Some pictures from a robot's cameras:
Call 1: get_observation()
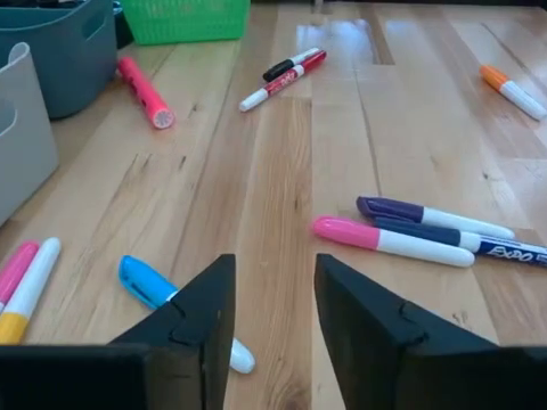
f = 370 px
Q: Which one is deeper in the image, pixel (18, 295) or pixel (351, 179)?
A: pixel (351, 179)
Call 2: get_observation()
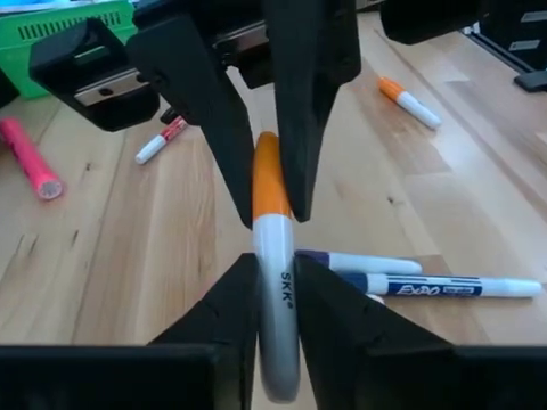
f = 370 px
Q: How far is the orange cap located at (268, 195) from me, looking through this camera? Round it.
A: 12cm
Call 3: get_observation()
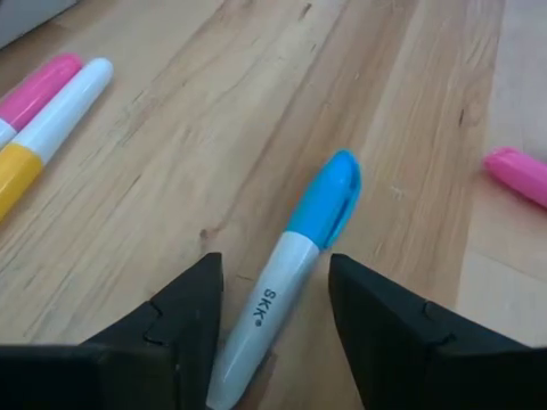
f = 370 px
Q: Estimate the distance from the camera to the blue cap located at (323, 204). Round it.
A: 12cm
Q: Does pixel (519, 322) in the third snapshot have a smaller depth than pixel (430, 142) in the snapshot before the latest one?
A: yes
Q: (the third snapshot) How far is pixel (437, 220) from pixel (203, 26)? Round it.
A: 13cm
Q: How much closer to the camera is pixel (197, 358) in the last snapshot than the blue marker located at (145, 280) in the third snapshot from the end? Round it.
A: 11cm
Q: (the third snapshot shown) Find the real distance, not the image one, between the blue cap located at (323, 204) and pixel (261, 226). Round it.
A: 2cm
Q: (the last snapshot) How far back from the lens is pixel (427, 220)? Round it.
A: 14cm
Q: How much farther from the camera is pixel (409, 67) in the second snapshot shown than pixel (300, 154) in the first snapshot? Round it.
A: 14cm
